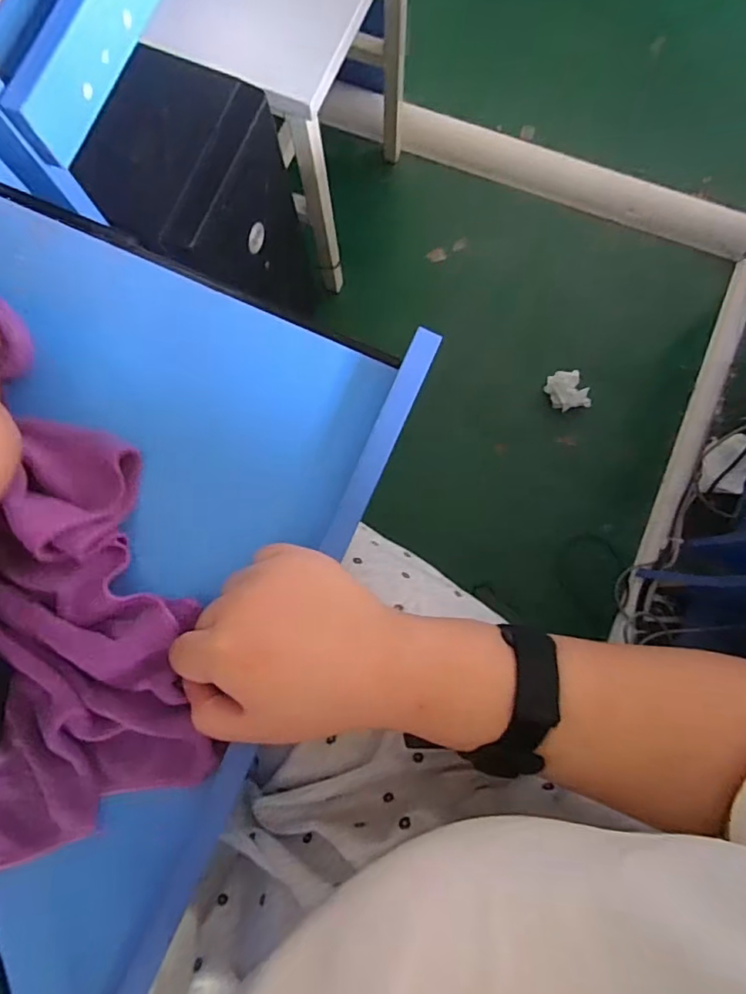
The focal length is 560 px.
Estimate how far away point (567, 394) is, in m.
0.95
